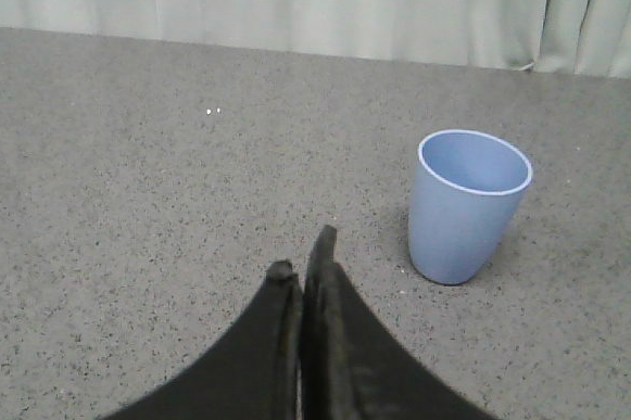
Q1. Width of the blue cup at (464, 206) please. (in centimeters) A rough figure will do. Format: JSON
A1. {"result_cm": 7}

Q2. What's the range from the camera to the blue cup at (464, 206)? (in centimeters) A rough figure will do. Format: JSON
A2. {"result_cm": 36}

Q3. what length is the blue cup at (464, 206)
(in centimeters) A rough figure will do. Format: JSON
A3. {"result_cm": 12}

